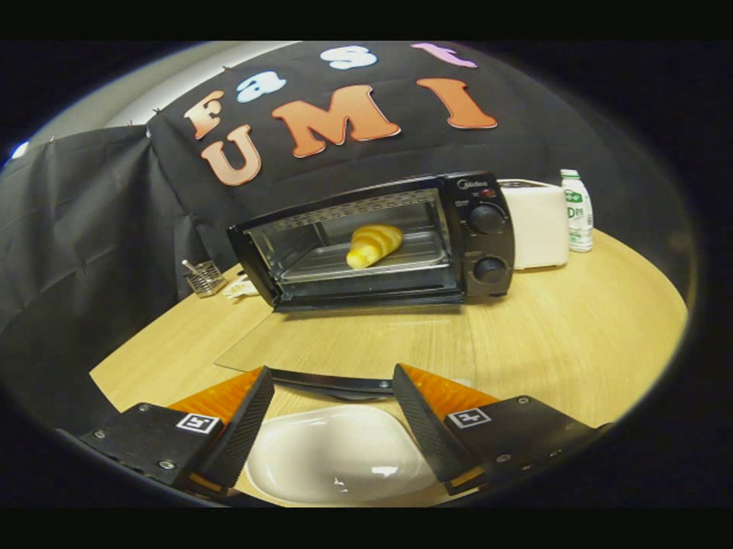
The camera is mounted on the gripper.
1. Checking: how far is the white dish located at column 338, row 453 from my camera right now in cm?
15.0
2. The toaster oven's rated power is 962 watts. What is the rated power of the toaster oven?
962 watts
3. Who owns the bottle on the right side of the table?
I can't tell from the photo who owns the bottle.
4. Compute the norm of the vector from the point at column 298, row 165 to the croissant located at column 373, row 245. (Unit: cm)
60.3
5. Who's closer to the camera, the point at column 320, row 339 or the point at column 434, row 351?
point at column 434, row 351
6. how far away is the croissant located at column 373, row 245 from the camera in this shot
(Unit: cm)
33.4
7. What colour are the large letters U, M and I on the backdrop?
The large letters are orange.
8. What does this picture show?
A two-fingered gripper is over a white dish on a wooden table, facing an open black toaster oven with a croissant inside, in front of a black cloth with colourful letters.
